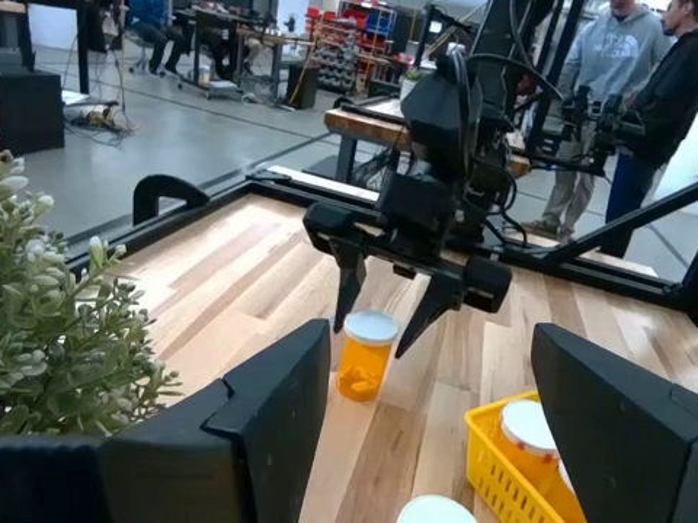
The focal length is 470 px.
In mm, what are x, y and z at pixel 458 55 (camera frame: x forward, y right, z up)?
(375, 89, 167)

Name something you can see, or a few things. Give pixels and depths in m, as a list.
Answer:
- table [473,371]: 0.459 m

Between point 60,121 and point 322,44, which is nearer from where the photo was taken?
point 60,121

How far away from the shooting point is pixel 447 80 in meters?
0.37

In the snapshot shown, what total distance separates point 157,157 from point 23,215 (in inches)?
144.09

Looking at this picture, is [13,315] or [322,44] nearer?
[13,315]

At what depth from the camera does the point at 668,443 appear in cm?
5.8

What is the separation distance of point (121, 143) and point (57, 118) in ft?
1.38

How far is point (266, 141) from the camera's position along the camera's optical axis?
4.41 meters

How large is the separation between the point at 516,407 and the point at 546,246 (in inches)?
19.74

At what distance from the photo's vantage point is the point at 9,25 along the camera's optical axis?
350.4cm

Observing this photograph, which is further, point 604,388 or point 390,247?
point 390,247

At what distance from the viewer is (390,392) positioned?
1.351 ft

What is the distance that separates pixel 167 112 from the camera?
4.76m

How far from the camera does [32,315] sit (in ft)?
0.52

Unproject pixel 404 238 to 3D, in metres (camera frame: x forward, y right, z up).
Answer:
(0.397, 0.048, 0.019)

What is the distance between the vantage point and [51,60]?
4.14 m

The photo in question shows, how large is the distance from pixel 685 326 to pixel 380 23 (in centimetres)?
426.9
